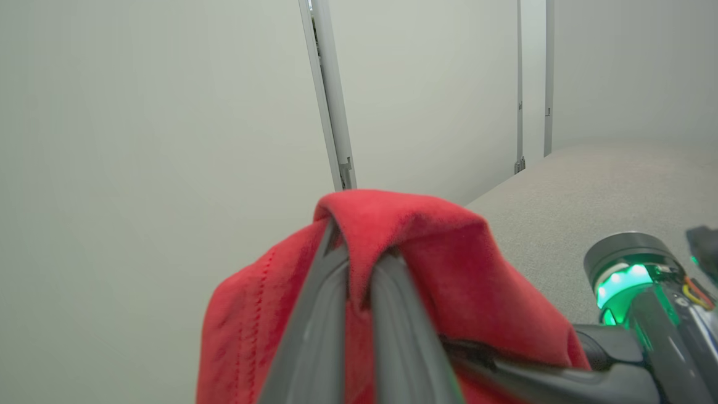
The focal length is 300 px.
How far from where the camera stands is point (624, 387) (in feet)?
0.31

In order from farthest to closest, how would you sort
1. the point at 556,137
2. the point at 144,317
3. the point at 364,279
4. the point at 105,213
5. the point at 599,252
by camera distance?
the point at 556,137, the point at 144,317, the point at 105,213, the point at 599,252, the point at 364,279

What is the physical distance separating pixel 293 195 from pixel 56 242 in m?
0.41

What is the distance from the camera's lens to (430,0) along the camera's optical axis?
0.86 m

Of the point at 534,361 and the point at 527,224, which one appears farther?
the point at 527,224

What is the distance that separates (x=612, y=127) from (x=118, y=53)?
1424 mm

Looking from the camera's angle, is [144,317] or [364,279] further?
[144,317]

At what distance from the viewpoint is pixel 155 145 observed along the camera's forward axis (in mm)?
505

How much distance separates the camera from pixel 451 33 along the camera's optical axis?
946mm

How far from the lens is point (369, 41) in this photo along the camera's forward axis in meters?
0.75

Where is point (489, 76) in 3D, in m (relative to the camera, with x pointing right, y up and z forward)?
(0.514, 0.495, 1.142)

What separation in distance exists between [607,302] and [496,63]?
125.9cm

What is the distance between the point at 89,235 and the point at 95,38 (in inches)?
11.84

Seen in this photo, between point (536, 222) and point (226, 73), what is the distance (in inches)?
25.76

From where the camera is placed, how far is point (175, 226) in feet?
1.80

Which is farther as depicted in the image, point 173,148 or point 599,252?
point 173,148

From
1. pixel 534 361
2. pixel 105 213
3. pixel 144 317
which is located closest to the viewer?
pixel 534 361

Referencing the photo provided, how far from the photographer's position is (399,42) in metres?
0.81

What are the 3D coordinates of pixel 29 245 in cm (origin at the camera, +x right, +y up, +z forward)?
(-47.8, -6.4, 42.4)

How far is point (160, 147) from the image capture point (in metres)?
0.51

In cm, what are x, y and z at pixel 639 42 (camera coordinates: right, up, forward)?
(89.8, 51.0, 87.8)

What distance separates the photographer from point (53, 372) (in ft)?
1.53

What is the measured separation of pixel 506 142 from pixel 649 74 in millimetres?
538
